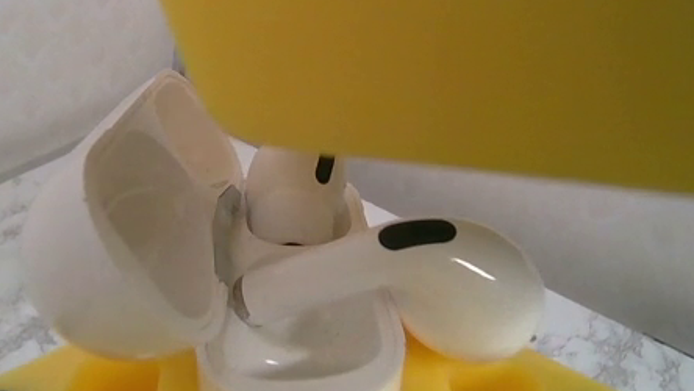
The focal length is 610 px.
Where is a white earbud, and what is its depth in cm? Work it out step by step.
Position in the image: (465, 286)
Edges: (282, 261), (543, 303)
Span in pixels = sqrt((543 - 282)^2 + (303 - 261)^2) = 264 px
Real span: about 2.9 cm
Distance from the camera = focal length * real span / span in pixels = 610 * 2.9 / 264 = 6.7 cm
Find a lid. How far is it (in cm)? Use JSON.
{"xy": [100, 274], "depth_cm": 5.2}
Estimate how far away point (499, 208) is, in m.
0.727
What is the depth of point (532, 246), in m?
0.723
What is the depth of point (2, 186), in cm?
61.3
